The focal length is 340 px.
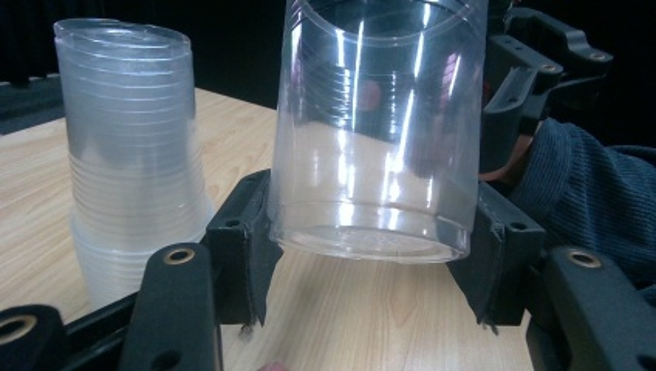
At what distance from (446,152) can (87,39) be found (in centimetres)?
13.6

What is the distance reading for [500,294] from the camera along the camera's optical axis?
0.08 m

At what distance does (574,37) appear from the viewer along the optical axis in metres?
0.14

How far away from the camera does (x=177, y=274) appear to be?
0.07 metres

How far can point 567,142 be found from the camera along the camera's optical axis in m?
0.25

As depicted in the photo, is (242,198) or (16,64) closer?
(242,198)

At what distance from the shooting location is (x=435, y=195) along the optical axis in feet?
0.25

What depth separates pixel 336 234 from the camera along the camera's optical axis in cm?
7.6

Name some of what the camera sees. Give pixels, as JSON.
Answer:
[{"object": "single clear plastic cup", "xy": [376, 132]}]

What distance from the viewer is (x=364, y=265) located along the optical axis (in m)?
0.31

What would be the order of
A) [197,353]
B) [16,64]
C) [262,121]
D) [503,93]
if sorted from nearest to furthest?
[197,353]
[503,93]
[262,121]
[16,64]

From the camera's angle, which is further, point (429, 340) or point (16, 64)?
point (16, 64)

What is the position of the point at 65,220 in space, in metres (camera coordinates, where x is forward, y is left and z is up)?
(0.292, 0.230, -0.030)

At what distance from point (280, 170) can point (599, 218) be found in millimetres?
281

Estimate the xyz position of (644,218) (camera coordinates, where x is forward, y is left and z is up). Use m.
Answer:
(0.242, -0.229, -0.024)

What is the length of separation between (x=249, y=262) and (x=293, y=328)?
7.48 inches

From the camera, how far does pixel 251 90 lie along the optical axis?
3.862ft

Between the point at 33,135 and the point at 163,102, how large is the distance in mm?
379
